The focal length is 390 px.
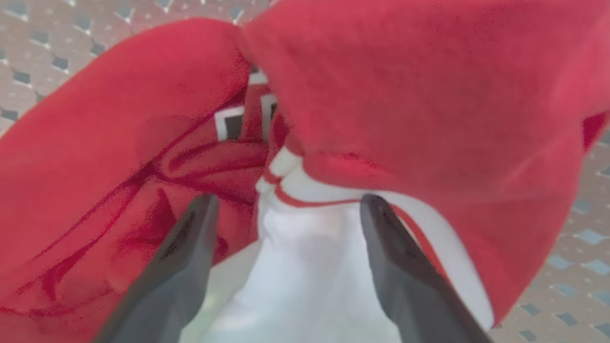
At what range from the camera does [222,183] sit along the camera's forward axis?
0.146 metres

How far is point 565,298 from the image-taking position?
0.483ft

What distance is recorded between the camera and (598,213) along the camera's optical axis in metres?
0.129

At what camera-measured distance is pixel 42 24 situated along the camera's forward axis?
0.340 feet

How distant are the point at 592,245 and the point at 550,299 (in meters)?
0.032

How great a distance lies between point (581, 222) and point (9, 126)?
0.205 meters

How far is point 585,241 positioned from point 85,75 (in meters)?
0.184

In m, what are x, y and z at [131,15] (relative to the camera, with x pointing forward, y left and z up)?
(0.118, 0.054, 0.048)

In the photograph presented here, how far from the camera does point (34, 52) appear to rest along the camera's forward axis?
0.365 ft

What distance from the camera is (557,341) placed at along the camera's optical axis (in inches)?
5.85

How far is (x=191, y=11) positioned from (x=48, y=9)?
44mm

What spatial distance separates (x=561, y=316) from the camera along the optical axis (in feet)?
0.489

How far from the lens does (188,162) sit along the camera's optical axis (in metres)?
0.145

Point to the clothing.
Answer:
[429,81]

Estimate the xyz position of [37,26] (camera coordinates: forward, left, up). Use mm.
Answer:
(103, 73, 40)
